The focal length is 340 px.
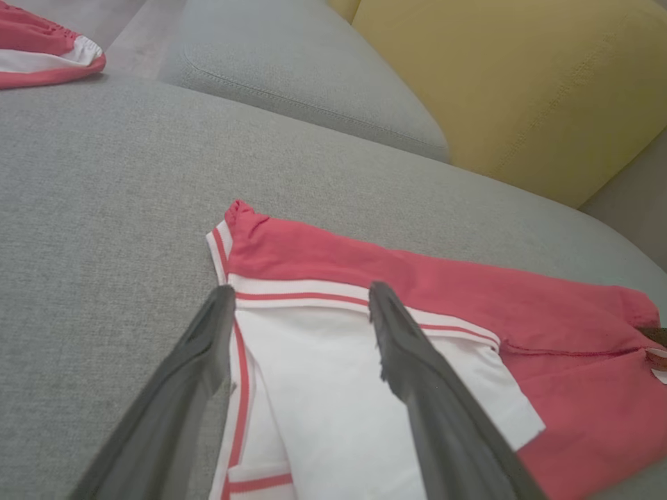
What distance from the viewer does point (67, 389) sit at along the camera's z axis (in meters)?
0.121

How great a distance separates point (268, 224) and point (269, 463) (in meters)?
0.130

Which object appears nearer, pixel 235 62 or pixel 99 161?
pixel 99 161

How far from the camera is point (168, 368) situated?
70 millimetres

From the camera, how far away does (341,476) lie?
0.465 ft

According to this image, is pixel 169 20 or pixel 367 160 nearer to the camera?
pixel 367 160

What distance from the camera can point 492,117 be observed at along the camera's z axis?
0.701 meters

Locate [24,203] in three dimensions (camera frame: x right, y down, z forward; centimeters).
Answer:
(-16.7, -2.6, 16.6)

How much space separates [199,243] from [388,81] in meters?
0.709

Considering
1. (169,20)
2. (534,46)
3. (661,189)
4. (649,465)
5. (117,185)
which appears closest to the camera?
(117,185)

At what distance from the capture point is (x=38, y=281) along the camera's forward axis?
0.142m

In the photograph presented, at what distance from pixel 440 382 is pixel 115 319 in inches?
5.65

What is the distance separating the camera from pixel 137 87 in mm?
311

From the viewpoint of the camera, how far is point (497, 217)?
39.6cm

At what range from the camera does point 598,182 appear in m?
0.760

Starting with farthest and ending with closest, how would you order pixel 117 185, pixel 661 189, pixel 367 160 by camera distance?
pixel 661 189 → pixel 367 160 → pixel 117 185

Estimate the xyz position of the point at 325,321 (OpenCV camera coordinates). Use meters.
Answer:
(-0.005, 0.040, 0.190)

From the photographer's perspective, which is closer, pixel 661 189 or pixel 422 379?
pixel 422 379

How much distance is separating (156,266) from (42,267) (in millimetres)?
52

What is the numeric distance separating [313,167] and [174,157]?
120 mm

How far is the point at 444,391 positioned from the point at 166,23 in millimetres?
2047

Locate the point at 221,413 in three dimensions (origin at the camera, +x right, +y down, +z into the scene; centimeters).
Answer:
(-4.9, 7.2, 14.2)

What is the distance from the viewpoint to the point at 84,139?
21.9 cm
